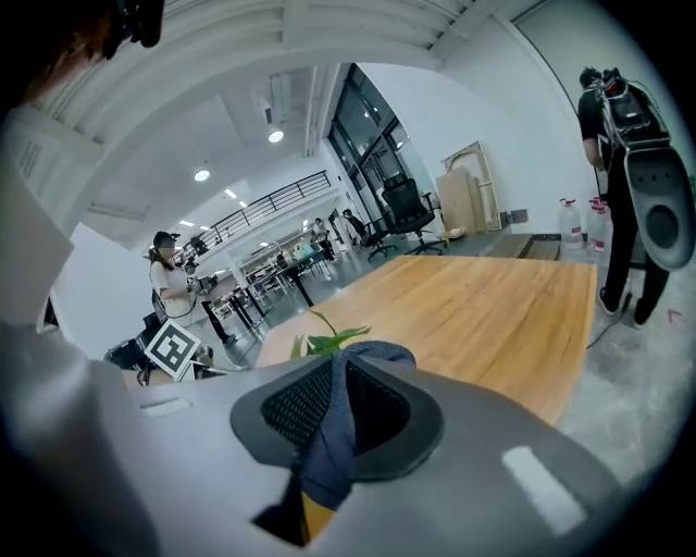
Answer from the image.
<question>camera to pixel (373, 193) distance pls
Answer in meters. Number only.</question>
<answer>5.06</answer>
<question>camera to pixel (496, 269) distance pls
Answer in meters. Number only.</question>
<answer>0.44</answer>
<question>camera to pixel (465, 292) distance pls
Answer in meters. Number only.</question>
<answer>0.44</answer>
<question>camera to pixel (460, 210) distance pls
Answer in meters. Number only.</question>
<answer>2.13</answer>
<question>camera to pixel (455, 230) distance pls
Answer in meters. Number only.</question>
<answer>2.19</answer>
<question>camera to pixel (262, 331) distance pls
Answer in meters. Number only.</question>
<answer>2.73</answer>
